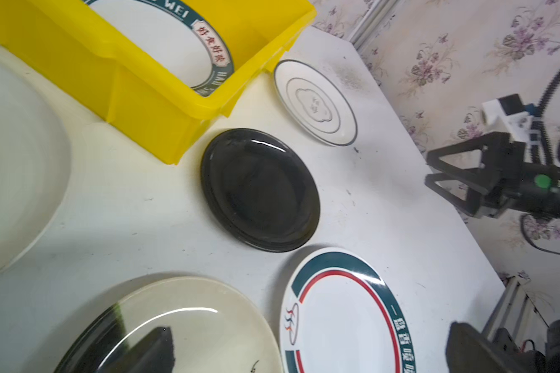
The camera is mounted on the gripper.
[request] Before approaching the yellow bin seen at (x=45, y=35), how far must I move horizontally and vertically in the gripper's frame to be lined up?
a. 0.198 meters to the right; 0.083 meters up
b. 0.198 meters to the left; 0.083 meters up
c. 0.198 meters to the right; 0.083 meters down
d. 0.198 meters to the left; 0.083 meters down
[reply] b
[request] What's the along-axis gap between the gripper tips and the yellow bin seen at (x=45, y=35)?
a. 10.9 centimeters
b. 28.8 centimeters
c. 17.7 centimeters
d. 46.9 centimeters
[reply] c
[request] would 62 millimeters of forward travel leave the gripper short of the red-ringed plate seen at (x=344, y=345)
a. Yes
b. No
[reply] a
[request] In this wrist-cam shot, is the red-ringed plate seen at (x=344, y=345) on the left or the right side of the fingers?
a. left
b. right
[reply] b
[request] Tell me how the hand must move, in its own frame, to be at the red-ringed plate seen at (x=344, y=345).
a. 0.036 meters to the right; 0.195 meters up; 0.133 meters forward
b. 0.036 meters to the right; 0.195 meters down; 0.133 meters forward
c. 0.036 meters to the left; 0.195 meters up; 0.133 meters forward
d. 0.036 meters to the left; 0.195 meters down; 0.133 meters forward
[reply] b
